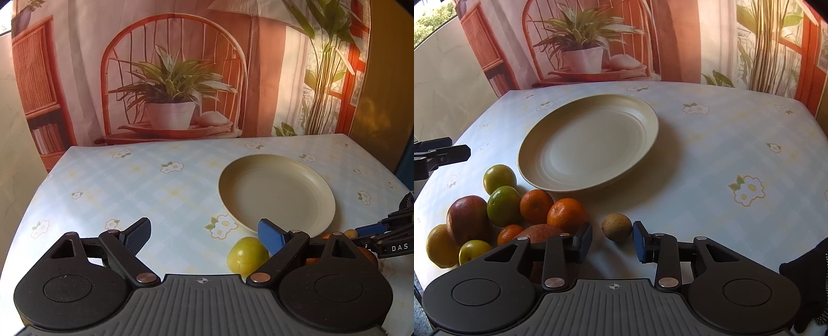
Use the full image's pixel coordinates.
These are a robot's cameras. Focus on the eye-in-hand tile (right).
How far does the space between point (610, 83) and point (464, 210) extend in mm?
379

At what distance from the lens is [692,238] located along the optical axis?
0.522 feet

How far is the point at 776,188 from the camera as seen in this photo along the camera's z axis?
0.162 m

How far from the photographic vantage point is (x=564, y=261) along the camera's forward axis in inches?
2.81

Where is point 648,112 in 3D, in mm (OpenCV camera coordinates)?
(48, -92, 245)

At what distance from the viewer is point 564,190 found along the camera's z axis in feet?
0.619

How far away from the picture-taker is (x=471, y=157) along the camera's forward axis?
0.336 metres

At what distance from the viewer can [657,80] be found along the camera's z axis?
0.468 metres

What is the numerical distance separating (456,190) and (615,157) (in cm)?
31.1

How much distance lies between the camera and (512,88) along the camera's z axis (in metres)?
0.638

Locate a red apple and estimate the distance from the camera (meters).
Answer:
(466,218), 0.166 meters

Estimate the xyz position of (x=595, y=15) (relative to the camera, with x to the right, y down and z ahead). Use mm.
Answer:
(-43, -415, 352)

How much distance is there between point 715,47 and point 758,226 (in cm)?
42.3

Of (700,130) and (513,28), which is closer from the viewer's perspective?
(700,130)

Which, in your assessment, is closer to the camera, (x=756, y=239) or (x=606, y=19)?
(x=756, y=239)

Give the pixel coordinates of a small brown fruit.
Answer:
[617, 226]

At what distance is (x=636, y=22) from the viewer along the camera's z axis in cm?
34.6

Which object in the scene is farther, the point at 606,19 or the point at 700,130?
the point at 606,19

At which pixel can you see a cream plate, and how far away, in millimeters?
(590, 139), 267 millimeters

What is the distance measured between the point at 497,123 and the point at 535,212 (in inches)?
13.66
